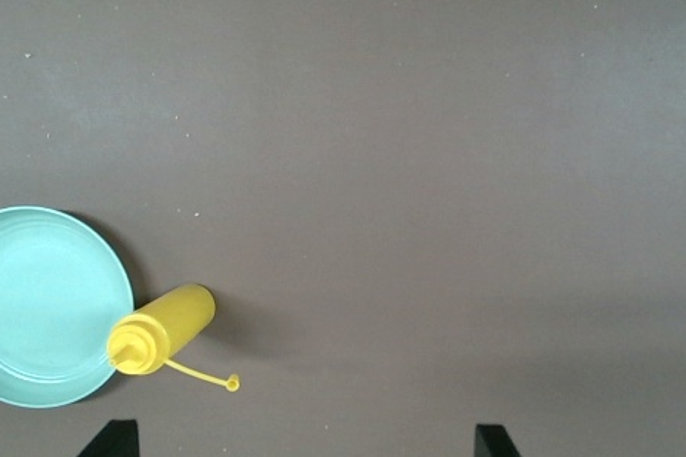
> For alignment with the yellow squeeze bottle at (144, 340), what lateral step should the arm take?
left by 14cm
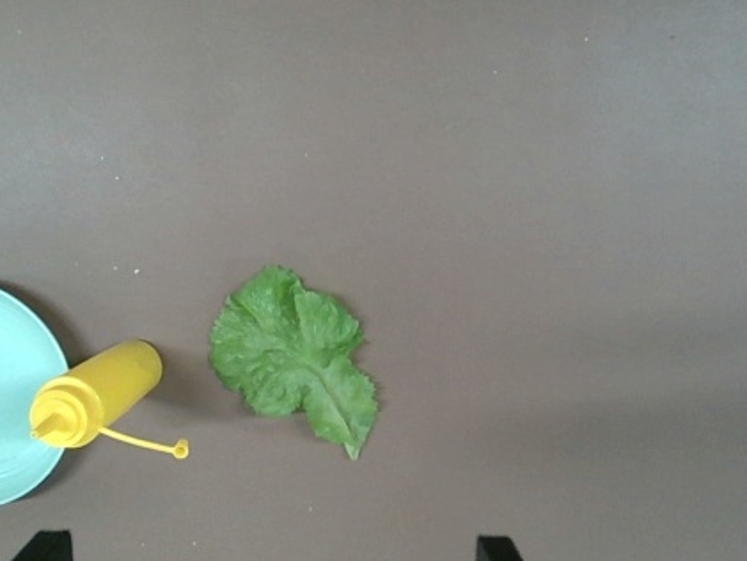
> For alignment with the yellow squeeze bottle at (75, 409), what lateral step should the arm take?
left by 14cm
